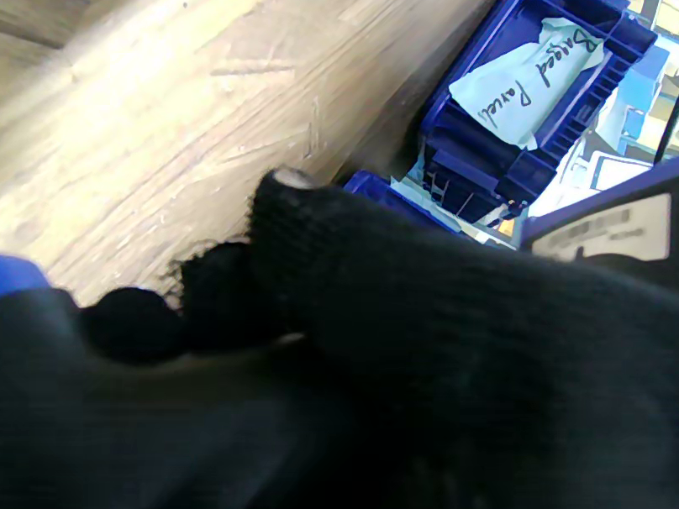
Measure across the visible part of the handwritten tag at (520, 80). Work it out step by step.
Physical size ~ 12.9 cm
Edges: (484, 127), (568, 20)
Size in pixels = sqrt((568 - 484)**2 + (127 - 20)**2) = 136 px
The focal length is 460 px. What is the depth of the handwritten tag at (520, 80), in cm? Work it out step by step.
Distance from the camera = focal length * physical size / size in pixels = 460 * 12.9 / 136 = 43.6 cm
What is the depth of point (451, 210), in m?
0.607
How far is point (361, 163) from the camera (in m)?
0.401
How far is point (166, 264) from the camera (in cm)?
21.2
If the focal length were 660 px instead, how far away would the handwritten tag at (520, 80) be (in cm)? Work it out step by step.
Distance from the camera = focal length * physical size / size in pixels = 660 * 12.9 / 136 = 62.6 cm
